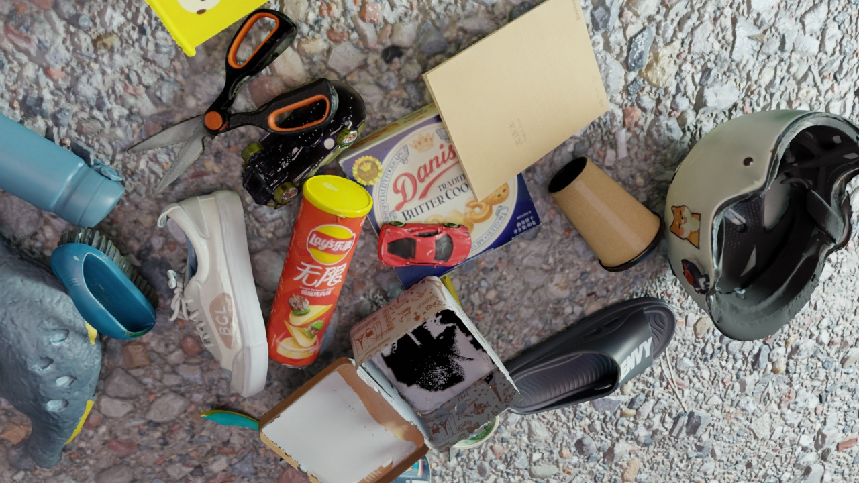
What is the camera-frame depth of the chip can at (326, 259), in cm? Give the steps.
Opposite edges: (343, 177), (277, 362)
True span across the line of sight ≈ 21.4 cm
Span in pixels = √((343 − 277)² + (362 − 177)²) = 196 px
Focal length ≈ 620 px
Distance = focal length × true span / span in pixels = 620 × 21.4 / 196 = 67.7 cm
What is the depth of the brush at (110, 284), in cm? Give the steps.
Opposite edges: (61, 236), (146, 333)
True span across the line of sight ≈ 13.2 cm
Span in pixels = √((146 − 61)² + (333 − 236)²) = 129 px
Distance = focal length × true span / span in pixels = 620 × 13.2 / 129 = 63.4 cm
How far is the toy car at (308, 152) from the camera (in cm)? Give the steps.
Opposite edges: (245, 190), (363, 99)
True span across the line of sight ≈ 15.6 cm
Span in pixels = √((363 − 245)² + (190 − 99)²) = 149 px
Distance = focal length × true span / span in pixels = 620 × 15.6 / 149 = 64.9 cm
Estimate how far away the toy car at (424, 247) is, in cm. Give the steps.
Opposite edges: (378, 244), (471, 244)
True span across the line of sight ≈ 10.3 cm
Span in pixels = 471 − 378 = 93 px
Distance = focal length × true span / span in pixels = 620 × 10.3 / 93 = 68.7 cm
